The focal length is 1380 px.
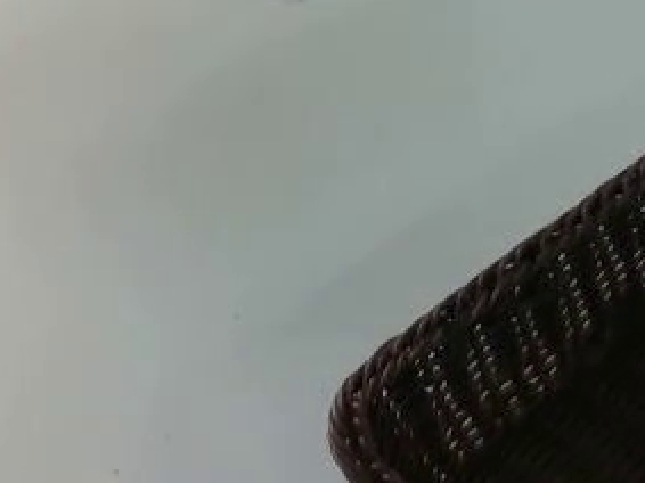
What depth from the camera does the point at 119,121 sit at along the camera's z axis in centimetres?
73.6

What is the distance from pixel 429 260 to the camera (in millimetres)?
654

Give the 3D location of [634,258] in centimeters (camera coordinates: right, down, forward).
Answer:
(13.5, 0.8, 59.2)

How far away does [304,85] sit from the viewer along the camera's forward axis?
2.448ft

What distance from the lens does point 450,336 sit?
540 mm

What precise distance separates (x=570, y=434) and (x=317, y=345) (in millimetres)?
124

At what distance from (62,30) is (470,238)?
0.899 feet

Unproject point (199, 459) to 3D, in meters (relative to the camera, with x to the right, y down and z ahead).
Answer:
(-0.051, 0.091, 0.592)

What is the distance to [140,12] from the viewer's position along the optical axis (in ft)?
2.613

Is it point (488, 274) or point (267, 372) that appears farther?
point (267, 372)

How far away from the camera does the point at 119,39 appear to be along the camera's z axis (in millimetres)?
782

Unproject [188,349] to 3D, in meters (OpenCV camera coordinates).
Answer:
(-0.059, 0.048, 0.631)

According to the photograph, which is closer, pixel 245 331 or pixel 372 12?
pixel 245 331

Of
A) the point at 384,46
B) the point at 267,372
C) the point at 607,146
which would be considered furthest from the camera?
the point at 384,46

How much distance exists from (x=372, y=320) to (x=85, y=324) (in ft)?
0.424

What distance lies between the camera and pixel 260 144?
717 mm

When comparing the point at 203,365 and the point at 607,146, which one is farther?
the point at 607,146

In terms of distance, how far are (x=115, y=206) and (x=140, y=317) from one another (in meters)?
0.075

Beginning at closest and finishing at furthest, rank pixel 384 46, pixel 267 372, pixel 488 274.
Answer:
pixel 488 274
pixel 267 372
pixel 384 46

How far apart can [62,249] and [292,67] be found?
6.46 inches

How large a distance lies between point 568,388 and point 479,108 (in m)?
0.195

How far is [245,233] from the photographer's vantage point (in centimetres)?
67.6

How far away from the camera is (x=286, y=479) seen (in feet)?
1.906
